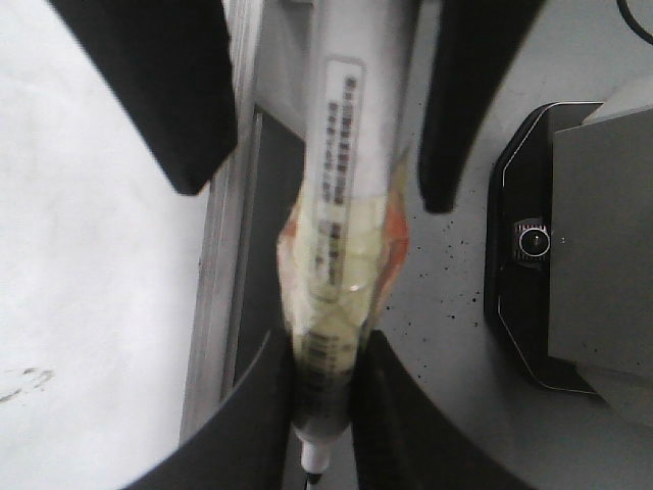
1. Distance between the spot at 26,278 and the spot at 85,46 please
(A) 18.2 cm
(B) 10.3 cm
A
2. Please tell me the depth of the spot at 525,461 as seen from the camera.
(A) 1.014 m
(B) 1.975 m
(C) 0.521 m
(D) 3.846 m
A
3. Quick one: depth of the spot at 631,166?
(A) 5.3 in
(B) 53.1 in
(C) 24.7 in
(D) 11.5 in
C
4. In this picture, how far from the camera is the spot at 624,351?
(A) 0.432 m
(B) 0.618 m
B
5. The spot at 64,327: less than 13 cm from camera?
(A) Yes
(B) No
B
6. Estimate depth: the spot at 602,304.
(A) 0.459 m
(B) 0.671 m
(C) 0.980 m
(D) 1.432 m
B
